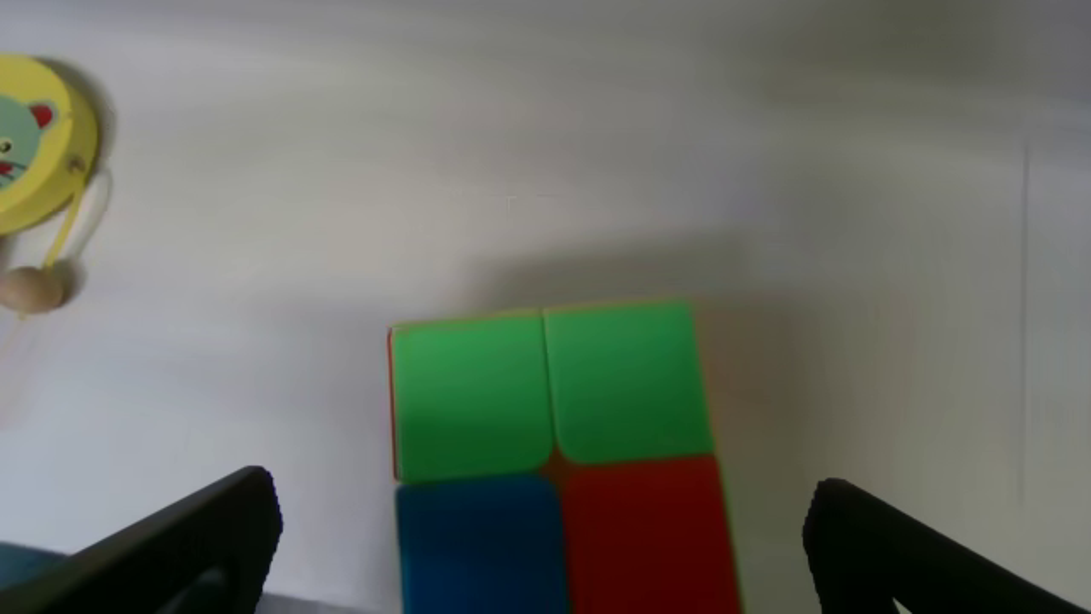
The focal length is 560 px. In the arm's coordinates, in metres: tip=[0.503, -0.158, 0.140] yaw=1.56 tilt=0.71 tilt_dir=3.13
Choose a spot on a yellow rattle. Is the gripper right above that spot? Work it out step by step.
Yellow rattle: at (40, 154)
Where the gripper would land: (544, 483)
Gap right in the image ~ -0.138 m
Gap up in the image ~ 0.078 m
Image right, in the arm's axes = (cos(yaw), sin(yaw)) = (cos(1.56), sin(1.56)) = (0.011, 1.000)
Image up, in the arm's axes = (-sin(yaw), cos(yaw)) = (-1.000, 0.011)
Move = gap right * image right + gap up * image up = -0.138 * (0.011, 1.000) + 0.078 * (-1.000, 0.011) = (-0.080, -0.137) m
Goal = tip + move = (0.503, -0.158) + (-0.080, -0.137) = (0.423, -0.295) m
Length of the move = sqrt((-0.080)**2 + (-0.137)**2) = 0.159 m
Lined up (within 0.02 m)? 0.159 >= 0.02, so no
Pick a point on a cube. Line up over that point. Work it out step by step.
Cube: at (561, 406)
Where the gripper would land: (544, 483)
Gap right in the image ~ 0.003 m
Gap up in the image ~ 0.013 m
Image right, in the arm's axes = (cos(yaw), sin(yaw)) = (cos(1.56), sin(1.56)) = (0.011, 1.000)
Image up, in the arm's axes = (-sin(yaw), cos(yaw)) = (-1.000, 0.011)
Move = gap right * image right + gap up * image up = 0.003 * (0.011, 1.000) + 0.013 * (-1.000, 0.011) = (-0.013, 0.003) m
Goal = tip + move = (0.503, -0.158) + (-0.013, 0.003) = (0.490, -0.155) m
Length of the move = sqrt((-0.013)**2 + 0.003**2) = 0.013 m
Already lined up (within 0.02 m)? 0.013 < 0.02, so yes
